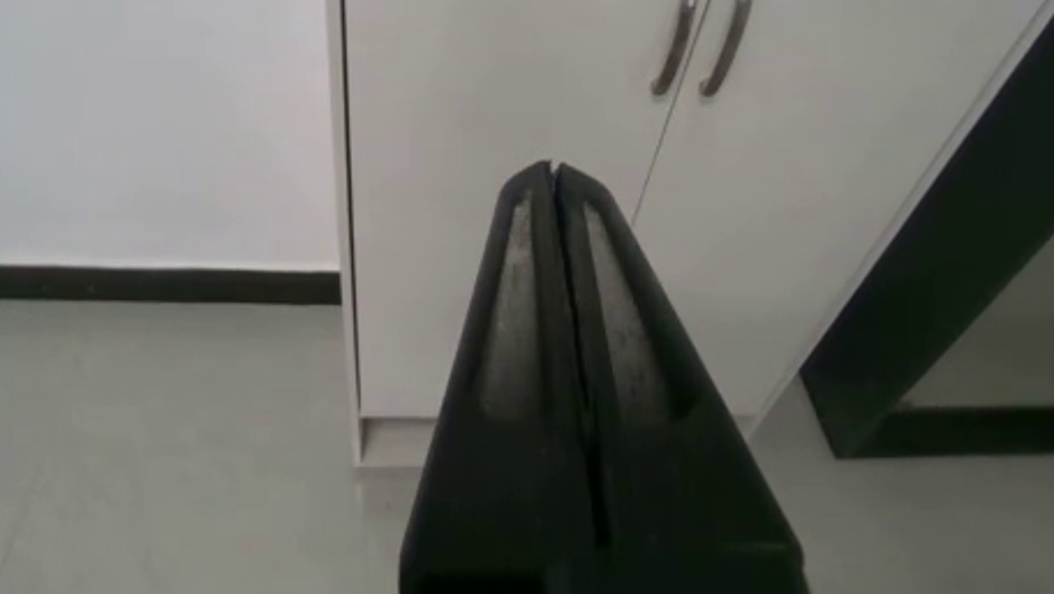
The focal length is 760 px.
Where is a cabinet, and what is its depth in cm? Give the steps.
Location: (683, 121)
Opposite edges: (335, 132), (980, 104)
Size in pixels = √((980 - 335)² + (132 - 104)²) = 646 px
Real size ≈ 57.0 cm
Depth = focal length · real size / size in pixels = 760 · 57.0 / 646 = 67.1 cm
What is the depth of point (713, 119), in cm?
66.2
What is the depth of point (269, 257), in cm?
121.2
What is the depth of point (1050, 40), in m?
0.819
